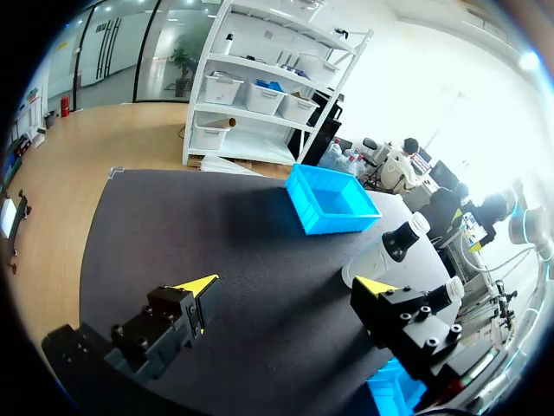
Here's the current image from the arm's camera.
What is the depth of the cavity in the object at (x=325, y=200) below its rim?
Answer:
roughly 66 mm
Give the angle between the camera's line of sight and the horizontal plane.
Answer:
roughly 42 degrees
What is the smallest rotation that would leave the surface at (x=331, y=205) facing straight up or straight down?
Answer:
roughly 1 degree
